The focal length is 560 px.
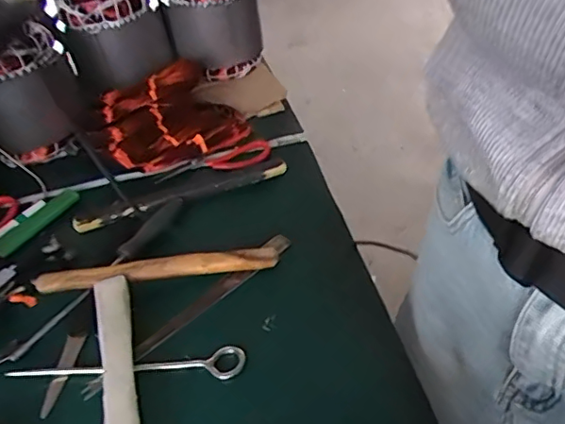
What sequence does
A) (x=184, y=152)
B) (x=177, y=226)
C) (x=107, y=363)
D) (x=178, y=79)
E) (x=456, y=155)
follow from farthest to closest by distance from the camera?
(x=178, y=79) > (x=184, y=152) > (x=177, y=226) > (x=107, y=363) > (x=456, y=155)

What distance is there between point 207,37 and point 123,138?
258 millimetres

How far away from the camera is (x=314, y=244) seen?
62.0 cm

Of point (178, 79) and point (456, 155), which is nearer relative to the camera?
point (456, 155)

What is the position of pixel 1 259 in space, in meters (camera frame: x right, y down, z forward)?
(-0.321, 0.054, 0.662)

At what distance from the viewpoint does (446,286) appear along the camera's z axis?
447 mm

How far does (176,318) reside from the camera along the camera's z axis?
573mm

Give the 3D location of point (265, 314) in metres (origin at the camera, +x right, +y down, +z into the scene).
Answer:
(-0.017, 0.102, 0.557)

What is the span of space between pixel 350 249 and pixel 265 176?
0.169 m

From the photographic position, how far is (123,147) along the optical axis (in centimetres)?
73.9

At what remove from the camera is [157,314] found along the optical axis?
0.572 metres

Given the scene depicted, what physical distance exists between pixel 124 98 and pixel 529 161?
2.100ft

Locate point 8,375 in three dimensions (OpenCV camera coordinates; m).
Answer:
(-0.248, 0.148, 0.524)

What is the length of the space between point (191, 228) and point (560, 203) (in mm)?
476

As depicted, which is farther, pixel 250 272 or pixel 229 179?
pixel 229 179

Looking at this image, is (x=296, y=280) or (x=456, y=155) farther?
(x=296, y=280)

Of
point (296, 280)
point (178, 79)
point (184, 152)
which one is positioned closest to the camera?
point (296, 280)

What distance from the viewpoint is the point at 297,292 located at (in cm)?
57.5

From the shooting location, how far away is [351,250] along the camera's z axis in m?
0.608

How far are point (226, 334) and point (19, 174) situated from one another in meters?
0.433

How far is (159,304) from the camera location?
578 mm

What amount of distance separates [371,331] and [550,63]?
37.5 centimetres

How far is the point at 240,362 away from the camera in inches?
20.44
